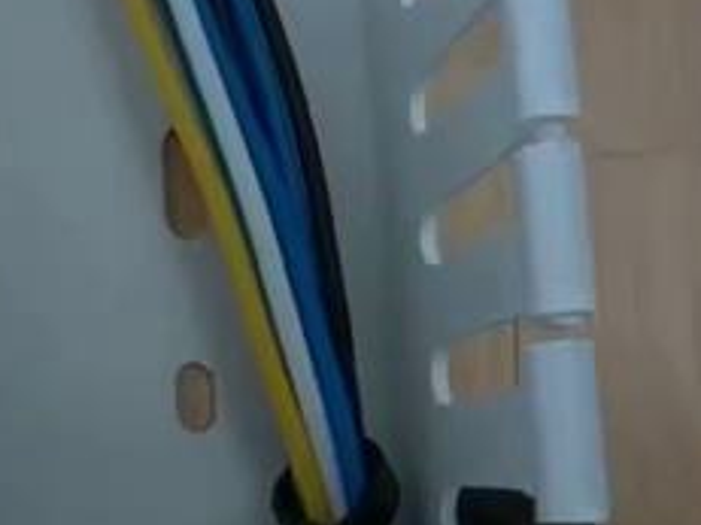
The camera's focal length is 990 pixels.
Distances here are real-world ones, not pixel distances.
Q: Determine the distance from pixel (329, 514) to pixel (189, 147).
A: 3.9 cm
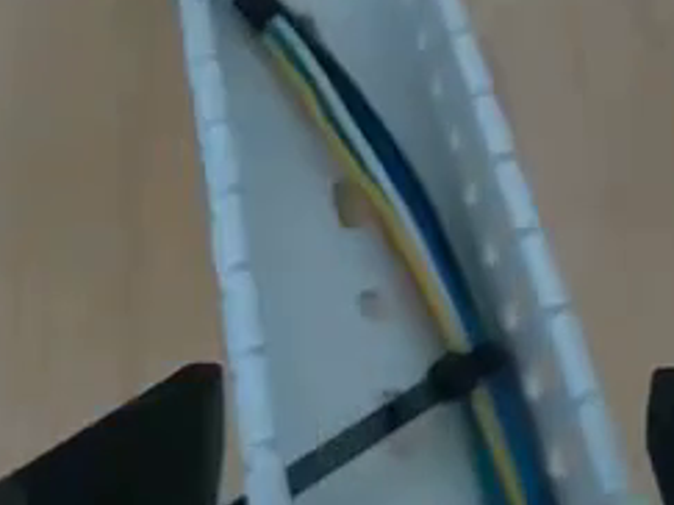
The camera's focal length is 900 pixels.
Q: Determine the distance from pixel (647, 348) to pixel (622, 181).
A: 4.1 cm
